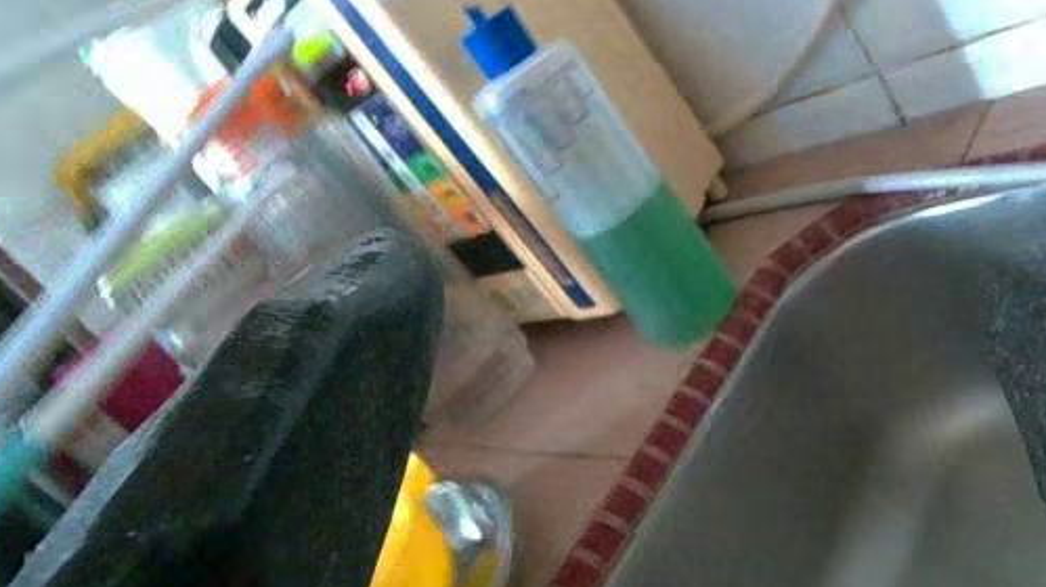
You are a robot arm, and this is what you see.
Does the green soap bottle have a width larger than 4.7 inches? Write 1 for yes and 0 for no.
0
Actual length of the green soap bottle, please. (in inches)
8.0
Estimate depth: the green soap bottle. (in inches)
16.5
